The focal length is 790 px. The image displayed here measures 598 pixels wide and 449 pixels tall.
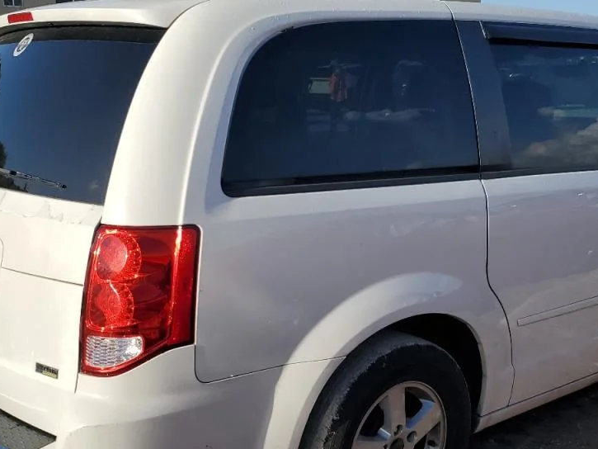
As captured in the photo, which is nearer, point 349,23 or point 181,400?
point 181,400

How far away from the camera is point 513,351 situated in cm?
292

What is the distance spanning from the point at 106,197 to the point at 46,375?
0.52 m

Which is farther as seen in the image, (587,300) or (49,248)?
(587,300)

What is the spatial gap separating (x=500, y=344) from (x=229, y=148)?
1.30m

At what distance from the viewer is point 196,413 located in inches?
83.4

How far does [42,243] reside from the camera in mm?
2197

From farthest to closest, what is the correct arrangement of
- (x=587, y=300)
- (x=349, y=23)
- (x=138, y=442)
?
(x=587, y=300) → (x=349, y=23) → (x=138, y=442)

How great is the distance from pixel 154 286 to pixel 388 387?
88 centimetres

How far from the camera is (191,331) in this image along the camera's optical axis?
208 centimetres

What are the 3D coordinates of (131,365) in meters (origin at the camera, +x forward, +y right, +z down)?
(2.05, -0.43, 0.36)

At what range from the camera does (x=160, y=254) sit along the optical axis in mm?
2065

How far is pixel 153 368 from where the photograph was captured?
6.74ft

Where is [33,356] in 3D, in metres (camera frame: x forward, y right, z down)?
(2.21, -0.73, 0.37)

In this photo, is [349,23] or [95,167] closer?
[95,167]

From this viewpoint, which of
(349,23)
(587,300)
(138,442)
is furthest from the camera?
(587,300)

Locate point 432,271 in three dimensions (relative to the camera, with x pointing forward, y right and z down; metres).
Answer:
(2.58, 0.44, 0.15)

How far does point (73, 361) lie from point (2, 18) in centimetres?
138

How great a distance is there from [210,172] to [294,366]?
0.60 metres

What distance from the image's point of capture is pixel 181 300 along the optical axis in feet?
6.79

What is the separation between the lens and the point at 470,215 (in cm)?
269

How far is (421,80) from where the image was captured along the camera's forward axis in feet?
8.96

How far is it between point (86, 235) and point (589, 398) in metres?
2.89
